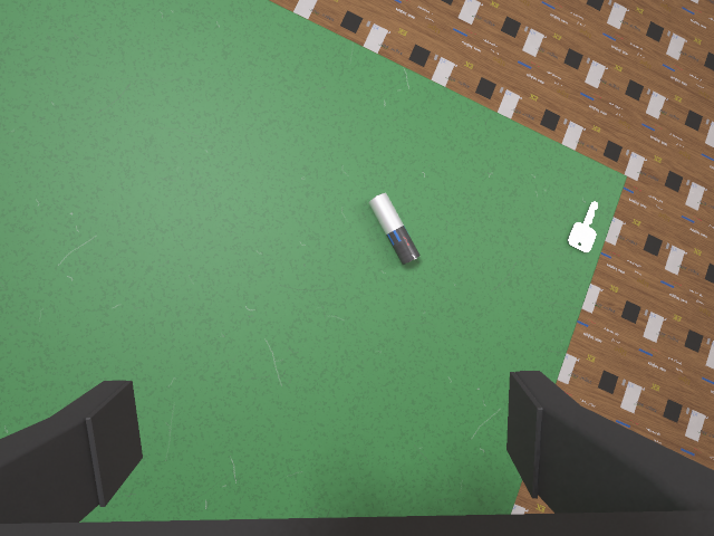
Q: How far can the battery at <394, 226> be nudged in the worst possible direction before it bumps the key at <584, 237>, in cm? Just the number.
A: 15.1
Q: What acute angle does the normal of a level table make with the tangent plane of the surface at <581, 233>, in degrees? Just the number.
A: 90
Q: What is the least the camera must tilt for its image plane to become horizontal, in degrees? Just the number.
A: 10
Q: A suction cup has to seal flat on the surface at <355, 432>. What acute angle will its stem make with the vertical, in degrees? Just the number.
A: 0
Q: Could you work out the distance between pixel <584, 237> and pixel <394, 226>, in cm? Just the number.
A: 19.3
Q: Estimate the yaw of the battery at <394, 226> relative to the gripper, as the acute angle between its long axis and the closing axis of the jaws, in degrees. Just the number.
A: 63
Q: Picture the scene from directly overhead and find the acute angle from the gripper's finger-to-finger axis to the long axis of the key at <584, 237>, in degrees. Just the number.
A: 63
